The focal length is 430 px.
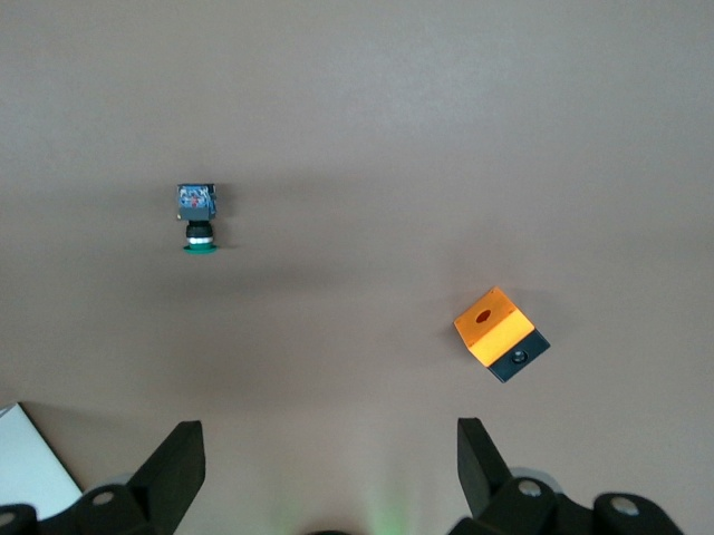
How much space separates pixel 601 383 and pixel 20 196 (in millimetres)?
775

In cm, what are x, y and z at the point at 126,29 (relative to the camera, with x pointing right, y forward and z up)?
(-24.3, 44.5, 25.0)

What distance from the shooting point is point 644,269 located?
0.543m

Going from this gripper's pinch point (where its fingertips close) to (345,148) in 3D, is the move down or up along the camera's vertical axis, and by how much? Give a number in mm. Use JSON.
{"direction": "up", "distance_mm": 196}

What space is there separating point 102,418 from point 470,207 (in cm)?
56.6

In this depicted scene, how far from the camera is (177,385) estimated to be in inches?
22.71

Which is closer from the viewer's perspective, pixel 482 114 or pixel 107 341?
pixel 482 114

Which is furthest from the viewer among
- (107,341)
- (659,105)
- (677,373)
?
(677,373)

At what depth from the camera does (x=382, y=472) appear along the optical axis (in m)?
0.632

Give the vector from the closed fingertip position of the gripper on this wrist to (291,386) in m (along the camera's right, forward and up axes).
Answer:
(-0.081, 0.419, -0.098)

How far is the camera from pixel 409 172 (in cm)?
49.9

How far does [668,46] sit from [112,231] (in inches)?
26.06

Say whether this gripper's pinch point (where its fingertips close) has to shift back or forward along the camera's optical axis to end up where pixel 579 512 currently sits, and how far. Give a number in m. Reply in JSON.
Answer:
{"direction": "back", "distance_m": 0.061}

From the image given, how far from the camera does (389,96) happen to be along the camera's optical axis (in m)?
0.473

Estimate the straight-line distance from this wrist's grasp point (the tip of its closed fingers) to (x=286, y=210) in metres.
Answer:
0.376

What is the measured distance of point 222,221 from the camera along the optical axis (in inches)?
20.12

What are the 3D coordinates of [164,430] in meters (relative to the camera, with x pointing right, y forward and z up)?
(-0.272, 0.599, -0.226)

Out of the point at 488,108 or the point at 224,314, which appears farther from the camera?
the point at 224,314

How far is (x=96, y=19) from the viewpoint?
1.451ft

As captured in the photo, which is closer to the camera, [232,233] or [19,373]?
[232,233]

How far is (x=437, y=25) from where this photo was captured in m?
0.452

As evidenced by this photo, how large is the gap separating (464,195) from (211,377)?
15.81 inches

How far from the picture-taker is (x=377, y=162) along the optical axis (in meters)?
0.494

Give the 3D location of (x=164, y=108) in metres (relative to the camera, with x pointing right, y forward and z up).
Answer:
(-0.214, 0.470, 0.177)

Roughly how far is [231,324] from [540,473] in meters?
0.501

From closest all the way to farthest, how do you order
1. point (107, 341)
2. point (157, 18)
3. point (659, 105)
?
point (157, 18), point (659, 105), point (107, 341)

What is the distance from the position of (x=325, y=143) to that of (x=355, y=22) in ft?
0.416
